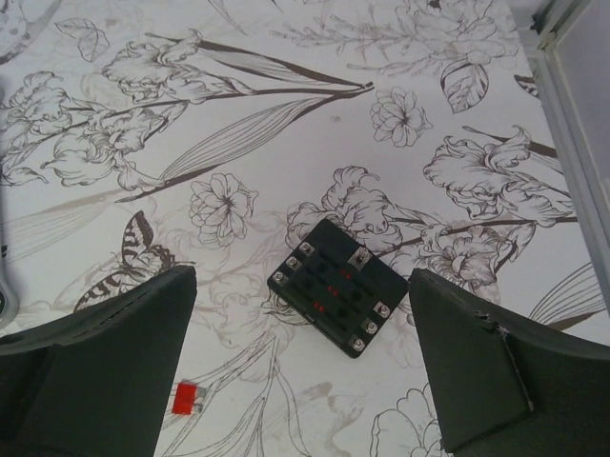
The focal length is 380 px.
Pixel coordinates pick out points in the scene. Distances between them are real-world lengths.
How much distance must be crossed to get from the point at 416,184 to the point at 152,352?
0.259m

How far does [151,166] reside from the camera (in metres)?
0.313

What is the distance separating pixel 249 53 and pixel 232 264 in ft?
0.691

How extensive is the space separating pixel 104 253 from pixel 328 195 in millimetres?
180

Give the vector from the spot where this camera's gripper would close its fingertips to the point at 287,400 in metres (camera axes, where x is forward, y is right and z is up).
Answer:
(0.104, -0.008, -0.097)

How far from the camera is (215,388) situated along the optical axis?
0.253 m

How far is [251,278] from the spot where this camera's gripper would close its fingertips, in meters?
0.139

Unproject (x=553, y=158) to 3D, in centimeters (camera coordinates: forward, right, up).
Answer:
(33.0, 21.8, 6.4)

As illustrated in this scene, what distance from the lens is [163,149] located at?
0.319 meters

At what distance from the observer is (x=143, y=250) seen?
0.286 metres

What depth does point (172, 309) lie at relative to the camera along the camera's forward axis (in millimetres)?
124

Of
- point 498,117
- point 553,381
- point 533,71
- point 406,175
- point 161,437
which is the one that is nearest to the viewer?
point 553,381

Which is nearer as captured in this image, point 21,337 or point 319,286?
point 21,337

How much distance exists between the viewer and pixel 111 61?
35.2cm

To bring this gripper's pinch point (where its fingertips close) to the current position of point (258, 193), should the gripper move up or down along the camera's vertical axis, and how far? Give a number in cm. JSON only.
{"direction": "up", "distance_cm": 4.8}

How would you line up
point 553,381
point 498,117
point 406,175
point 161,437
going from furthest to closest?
point 498,117 → point 406,175 → point 161,437 → point 553,381

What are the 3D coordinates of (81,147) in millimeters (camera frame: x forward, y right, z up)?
(317, -194, 72)

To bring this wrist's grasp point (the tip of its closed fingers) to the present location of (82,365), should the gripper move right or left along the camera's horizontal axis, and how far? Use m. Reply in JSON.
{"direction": "left", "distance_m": 0.040}

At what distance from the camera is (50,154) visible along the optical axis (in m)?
0.313

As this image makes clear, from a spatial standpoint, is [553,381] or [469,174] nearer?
[553,381]

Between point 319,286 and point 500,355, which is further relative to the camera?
point 319,286

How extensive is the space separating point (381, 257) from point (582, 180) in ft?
0.695

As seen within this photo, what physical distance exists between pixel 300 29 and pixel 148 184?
8.53 inches

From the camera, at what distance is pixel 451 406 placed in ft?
0.354

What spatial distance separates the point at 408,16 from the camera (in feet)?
1.265

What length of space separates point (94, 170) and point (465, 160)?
0.316m

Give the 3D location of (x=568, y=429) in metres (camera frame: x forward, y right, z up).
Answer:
(0.063, 0.044, -0.034)
